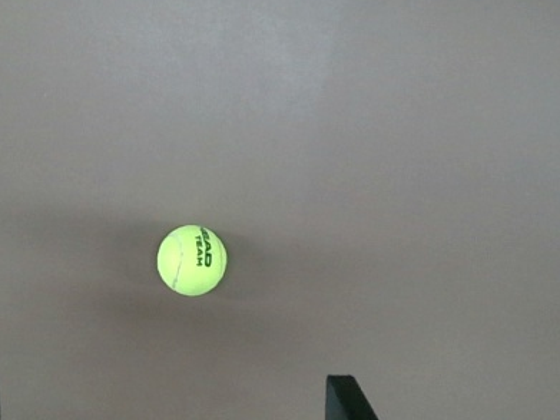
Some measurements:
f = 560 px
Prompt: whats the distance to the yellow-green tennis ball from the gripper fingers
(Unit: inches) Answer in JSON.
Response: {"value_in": 13.5}

